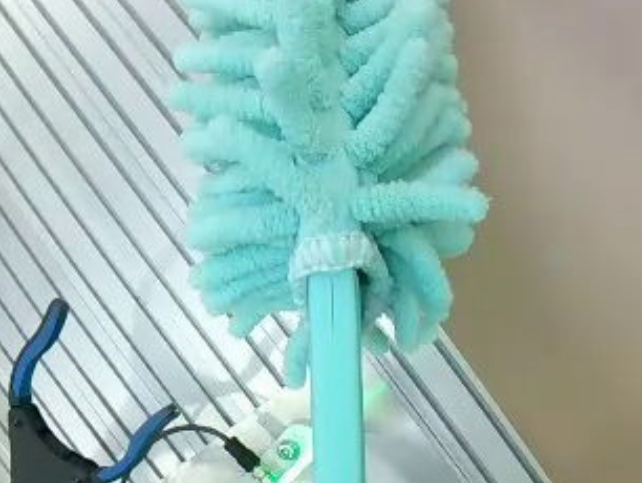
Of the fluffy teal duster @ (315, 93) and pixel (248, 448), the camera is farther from pixel (248, 448).
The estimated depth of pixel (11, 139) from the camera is 24.6 inches.
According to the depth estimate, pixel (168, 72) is 22.7 inches from the camera.
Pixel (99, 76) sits 23.4 inches from the camera.
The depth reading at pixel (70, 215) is 24.2 inches.
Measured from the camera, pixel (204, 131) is 5.7 inches away.
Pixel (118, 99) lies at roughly 23.3 inches from the camera.
